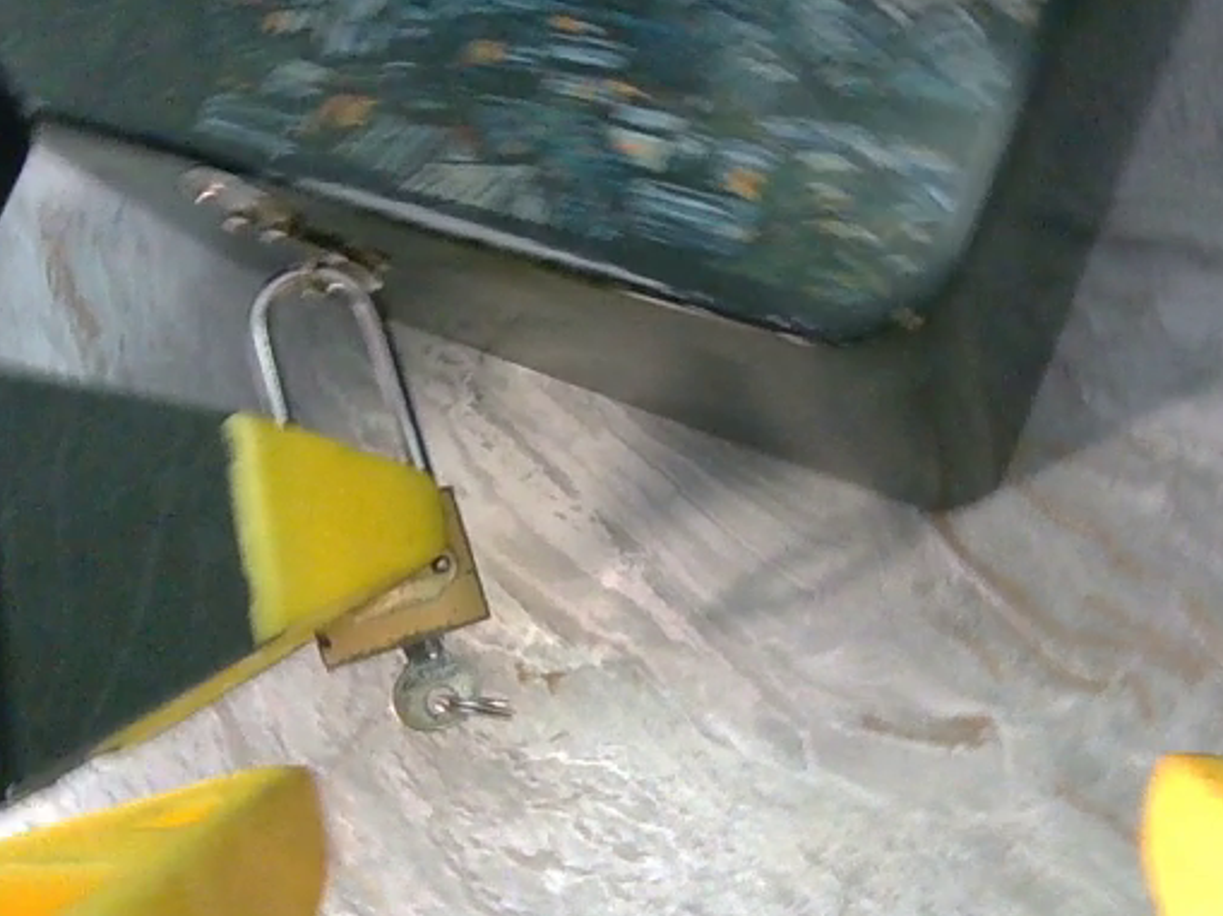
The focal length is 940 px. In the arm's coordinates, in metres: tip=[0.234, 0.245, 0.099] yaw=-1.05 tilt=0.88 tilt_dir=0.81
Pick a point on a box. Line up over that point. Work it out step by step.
Box: at (676, 68)
Where the gripper would land: (892, 819)
Offset right in the image ≈ -0.002 m
Offset up in the image ≈ 0.089 m
Image right, in the arm's axes = (cos(yaw), sin(yaw)) = (cos(-1.05), sin(-1.05)) = (0.498, -0.867)
Image up, in the arm's axes = (-sin(yaw), cos(yaw)) = (0.867, 0.498)
Move = offset right × image right + offset up × image up = -0.002 × (0.498, -0.867) + 0.089 × (0.867, 0.498) = (0.076, 0.046) m
Goal = tip + move = (0.234, 0.245) + (0.076, 0.046) = (0.310, 0.291) m
Distance to move = √(0.076² + 0.046²) = 0.089 m
Lined up before moving (within 0.02 m)? 0.089 ≥ 0.02, so no
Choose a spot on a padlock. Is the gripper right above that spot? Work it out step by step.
Padlock: at (402, 609)
Where the gripper would land: (892, 819)
Offset right in the image ≈ -0.076 m
Offset up in the image ≈ 0.037 m
Image right, in the arm's axes = (cos(yaw), sin(yaw)) = (cos(-1.05), sin(-1.05)) = (0.498, -0.867)
Image up, in the arm's axes = (-sin(yaw), cos(yaw)) = (0.867, 0.498)
Move = offset right × image right + offset up × image up = -0.076 × (0.498, -0.867) + 0.037 × (0.867, 0.498) = (-0.006, 0.084) m
Goal = tip + move = (0.234, 0.245) + (-0.006, 0.084) = (0.228, 0.329) m
Distance to move = √((-0.006)² + 0.084²) = 0.084 m
Lined up (within 0.02 m)? 0.084 ≥ 0.02, so no
